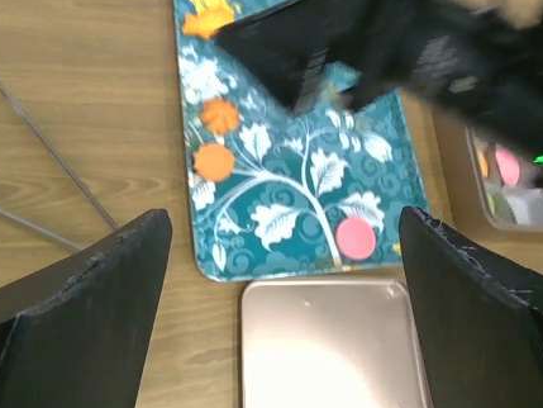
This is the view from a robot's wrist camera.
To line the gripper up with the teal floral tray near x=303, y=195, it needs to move 17 mm right.
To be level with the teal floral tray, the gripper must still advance 217 mm.
